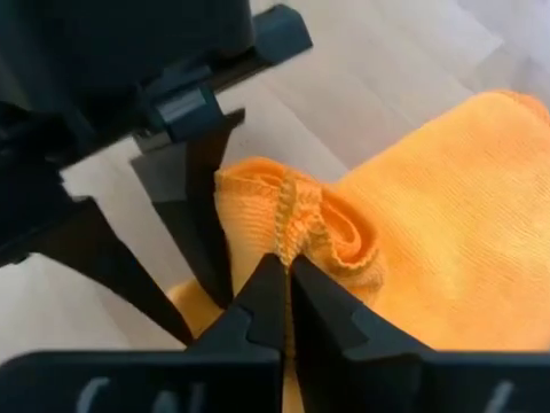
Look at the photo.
* **real distance the surface at column 415, row 171 to the surface at column 163, row 199:** 133 mm
* **the surface at column 158, row 226 ↔ the surface at column 416, row 213 distance:** 134 mm
* **the surface at column 536, row 270 → the surface at column 510, row 264 length:** 13 mm
* **the surface at column 536, row 270 distance from lens:** 188 mm
* **additional distance the surface at column 416, row 213 beyond the surface at column 163, row 199:** 43 mm
